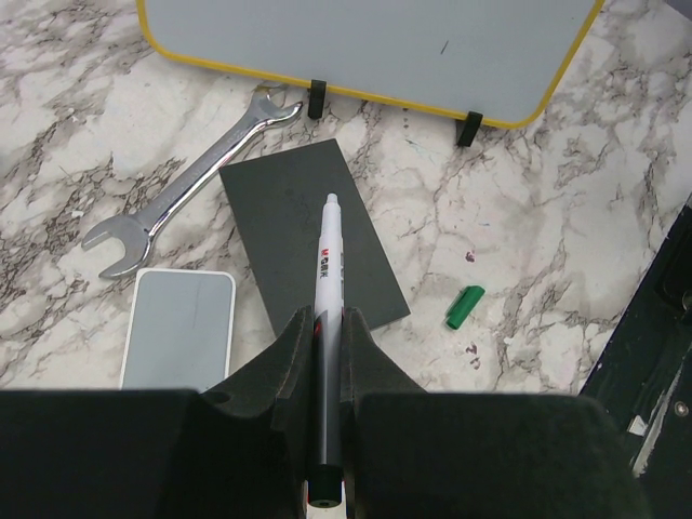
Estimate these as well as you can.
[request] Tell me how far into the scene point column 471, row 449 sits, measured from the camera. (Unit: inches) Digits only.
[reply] 1.3
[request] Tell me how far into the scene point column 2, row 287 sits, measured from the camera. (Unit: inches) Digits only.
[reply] 11.9
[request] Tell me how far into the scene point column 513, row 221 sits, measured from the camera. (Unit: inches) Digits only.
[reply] 15.3
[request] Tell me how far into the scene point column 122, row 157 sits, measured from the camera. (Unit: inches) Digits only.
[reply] 13.6
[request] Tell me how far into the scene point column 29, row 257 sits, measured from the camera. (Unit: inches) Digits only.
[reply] 12.2
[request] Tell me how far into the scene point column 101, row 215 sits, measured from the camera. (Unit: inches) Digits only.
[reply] 12.9
